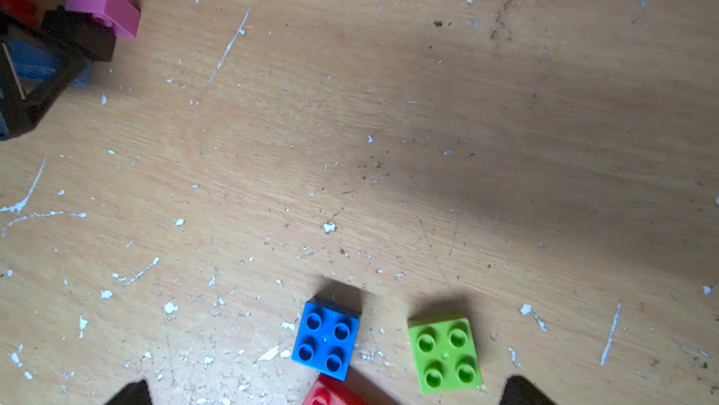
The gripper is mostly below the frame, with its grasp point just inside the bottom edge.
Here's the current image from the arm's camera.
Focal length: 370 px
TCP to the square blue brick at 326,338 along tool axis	87mm.
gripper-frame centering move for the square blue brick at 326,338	Right: 5mm, down: 73mm.
